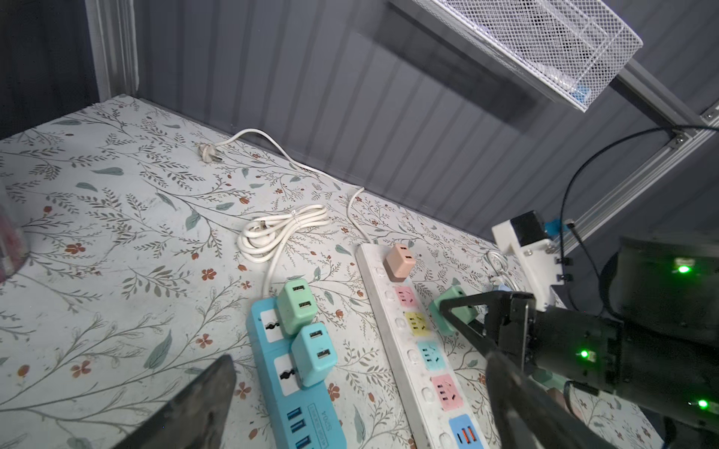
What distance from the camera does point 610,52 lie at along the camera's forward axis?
40.7 centimetres

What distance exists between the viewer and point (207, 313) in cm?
28.1

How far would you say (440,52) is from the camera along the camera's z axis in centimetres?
50.7

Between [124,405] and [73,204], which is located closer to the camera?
[124,405]

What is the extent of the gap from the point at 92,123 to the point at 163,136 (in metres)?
0.090

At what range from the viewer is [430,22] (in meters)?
0.477

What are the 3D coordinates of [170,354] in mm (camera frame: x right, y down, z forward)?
(-182, 116, 241)

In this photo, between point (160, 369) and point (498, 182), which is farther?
point (498, 182)

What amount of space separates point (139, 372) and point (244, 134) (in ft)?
1.596

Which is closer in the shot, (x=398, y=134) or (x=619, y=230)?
(x=398, y=134)

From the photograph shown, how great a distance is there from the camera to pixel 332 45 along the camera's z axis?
1.620 ft

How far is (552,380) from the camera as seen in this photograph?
0.418 meters

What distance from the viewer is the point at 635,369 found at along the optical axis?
186 mm

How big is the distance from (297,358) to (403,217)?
0.443m

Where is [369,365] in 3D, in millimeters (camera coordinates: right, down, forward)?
(12, 168, 321)

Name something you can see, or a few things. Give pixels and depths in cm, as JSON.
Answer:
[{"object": "blue power strip", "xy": [296, 408], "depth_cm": 22.9}]

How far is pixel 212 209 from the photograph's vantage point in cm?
38.5

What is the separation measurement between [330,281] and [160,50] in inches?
21.11
